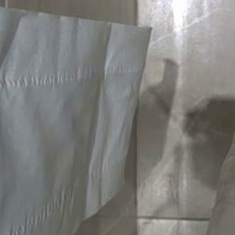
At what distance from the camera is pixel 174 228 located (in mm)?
606

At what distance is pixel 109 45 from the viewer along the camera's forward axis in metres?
0.252

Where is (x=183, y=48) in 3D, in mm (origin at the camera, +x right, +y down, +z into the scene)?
(75, -80, 585)

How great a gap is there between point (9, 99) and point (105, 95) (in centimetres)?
8.5

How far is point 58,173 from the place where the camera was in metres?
0.222

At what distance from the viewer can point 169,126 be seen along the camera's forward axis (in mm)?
594

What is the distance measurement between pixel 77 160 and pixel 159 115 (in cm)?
36.5

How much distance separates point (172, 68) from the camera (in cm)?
59.0

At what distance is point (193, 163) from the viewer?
58.9cm

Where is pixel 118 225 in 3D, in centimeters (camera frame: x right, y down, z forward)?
(0.4, 11.4, 57.1)

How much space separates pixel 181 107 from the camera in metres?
0.589

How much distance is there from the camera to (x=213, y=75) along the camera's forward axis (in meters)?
0.577

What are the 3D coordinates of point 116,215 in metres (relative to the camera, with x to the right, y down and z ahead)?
(0.003, 0.103, 0.565)

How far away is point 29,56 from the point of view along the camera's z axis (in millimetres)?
189
